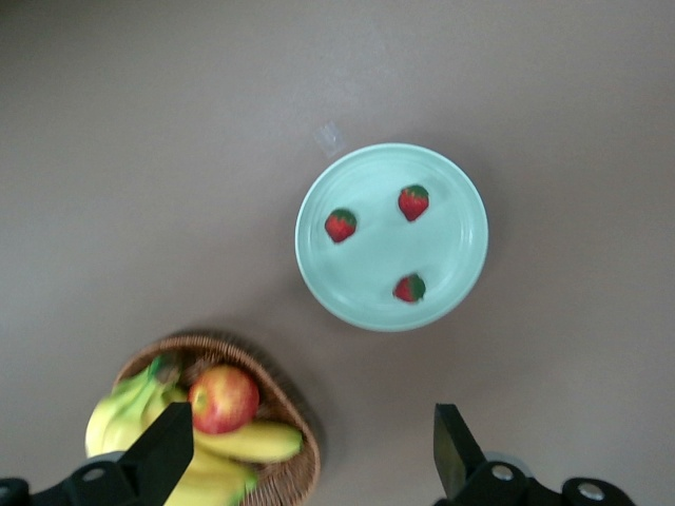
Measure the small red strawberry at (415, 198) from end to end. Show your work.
True size ≈ 3.0 cm
Opposite edges: (402, 210), (425, 190)
Size in the image = sqrt((425 - 402)^2 + (210 - 190)^2) = 30 px
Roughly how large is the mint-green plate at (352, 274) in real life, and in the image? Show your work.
True size ≈ 19.6 cm
Opposite edges: (295, 237), (487, 237)
Size in the image = 487 - 295 = 192 px
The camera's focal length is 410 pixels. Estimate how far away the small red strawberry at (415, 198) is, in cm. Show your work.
Distance from the camera = focal length * true size / size in the image = 410 * 3.0 / 30 = 41.0 cm
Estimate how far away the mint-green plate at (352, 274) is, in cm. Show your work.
Distance from the camera = focal length * true size / size in the image = 410 * 19.6 / 192 = 41.9 cm
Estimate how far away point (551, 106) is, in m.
0.40
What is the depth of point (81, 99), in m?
0.41
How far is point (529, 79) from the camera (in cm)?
39.6
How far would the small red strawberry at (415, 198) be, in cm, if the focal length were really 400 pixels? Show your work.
Distance from the camera = focal length * true size / size in the image = 400 * 3.0 / 30 = 40.0 cm
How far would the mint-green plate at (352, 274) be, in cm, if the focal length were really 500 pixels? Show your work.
Distance from the camera = focal length * true size / size in the image = 500 * 19.6 / 192 = 51.0 cm
